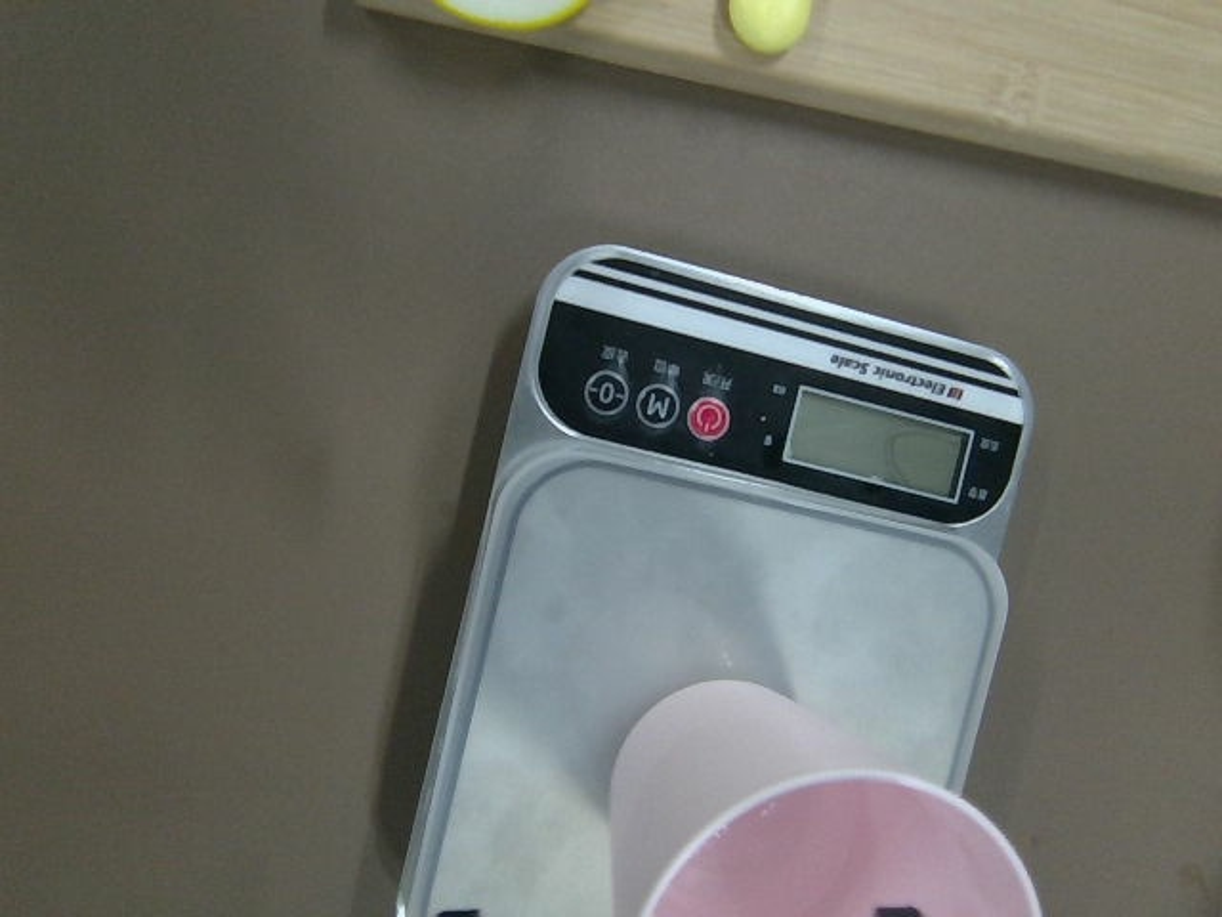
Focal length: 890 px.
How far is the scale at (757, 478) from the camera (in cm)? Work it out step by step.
Actual size ≈ 14.5 cm
Edges: (476, 573), (986, 692)
Apparent size = sqrt((986 - 476)^2 + (692 - 573)^2) = 524 px
Distance from the camera = focal length * actual size / apparent size = 890 * 14.5 / 524 = 24.6 cm
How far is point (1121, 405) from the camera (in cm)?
28.6
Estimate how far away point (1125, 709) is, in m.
0.297
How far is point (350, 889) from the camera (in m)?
0.262
